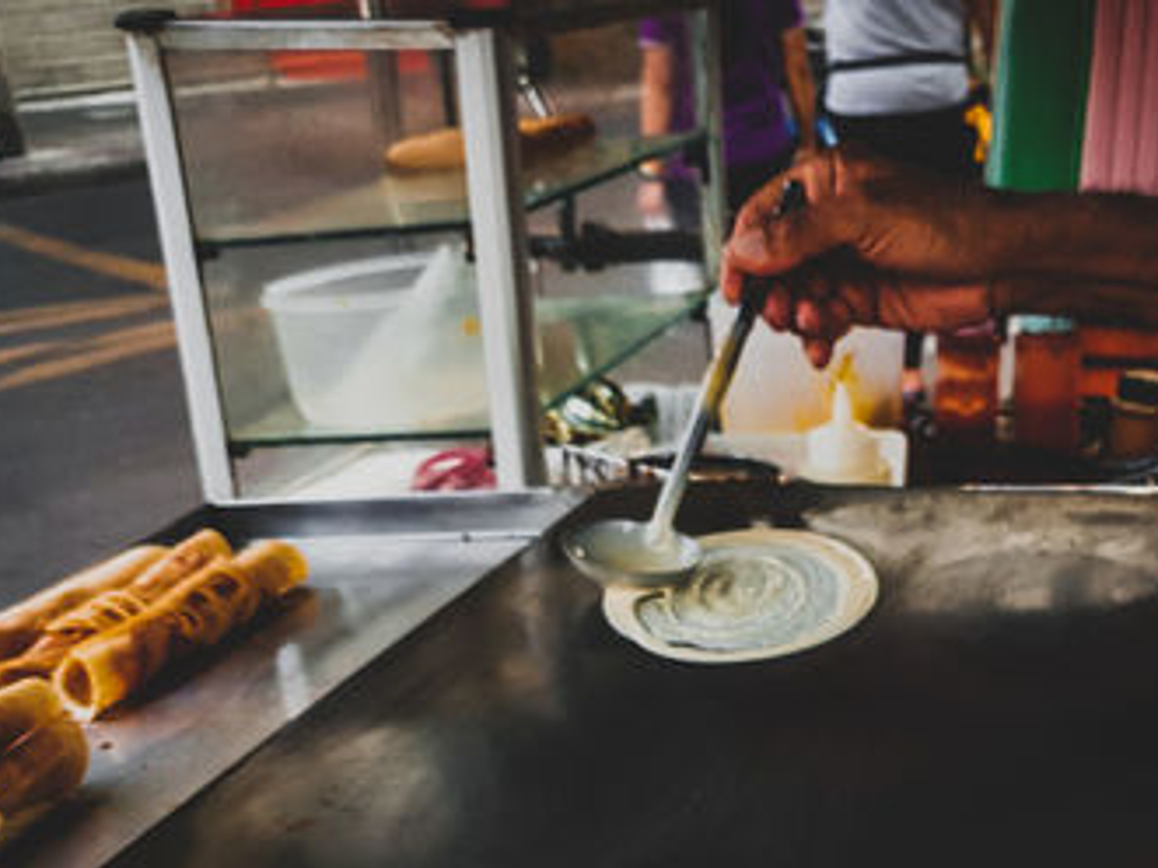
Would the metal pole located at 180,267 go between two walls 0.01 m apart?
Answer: no
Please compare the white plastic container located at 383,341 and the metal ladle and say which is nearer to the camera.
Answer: the metal ladle
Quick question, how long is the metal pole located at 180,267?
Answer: 0.37 m
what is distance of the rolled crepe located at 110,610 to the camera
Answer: 1.10 m
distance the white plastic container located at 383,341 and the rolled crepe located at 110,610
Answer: 0.38 m
